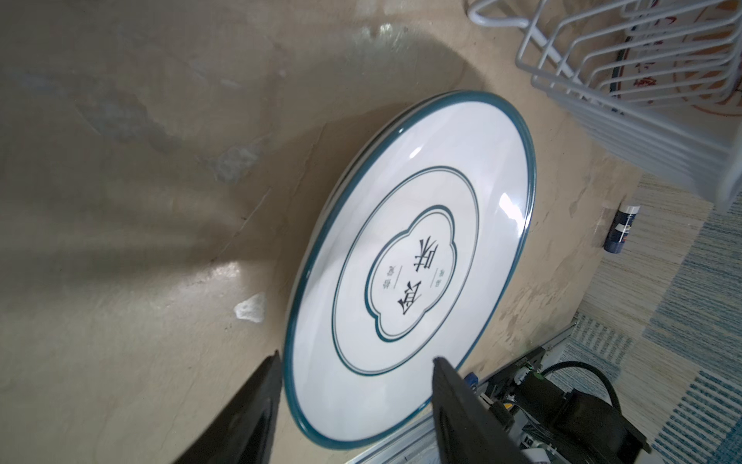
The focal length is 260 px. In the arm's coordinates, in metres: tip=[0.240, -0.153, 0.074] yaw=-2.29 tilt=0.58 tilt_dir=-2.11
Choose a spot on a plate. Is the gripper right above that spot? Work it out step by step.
Plate: pixel (421, 229)
Spot straight below the gripper: (315, 319)
Error right in the image ~ 0.077 m
Error up in the image ~ 0.021 m
Image right, in the arm's axes = (cos(yaw), sin(yaw)) = (cos(-2.29), sin(-2.29)) = (-0.659, -0.752)
Image up, in the arm's axes = (-sin(yaw), cos(yaw)) = (0.752, -0.659)
Move = error right * image right + error up * image up = 0.077 * (-0.659, -0.752) + 0.021 * (0.752, -0.659) = (-0.035, -0.072) m
Goal = tip + move = (0.240, -0.153) + (-0.035, -0.072) = (0.205, -0.225) m
Length of the move = sqrt((-0.035)**2 + (-0.072)**2) = 0.080 m
Lined up (within 0.02 m)? 0.080 >= 0.02, so no
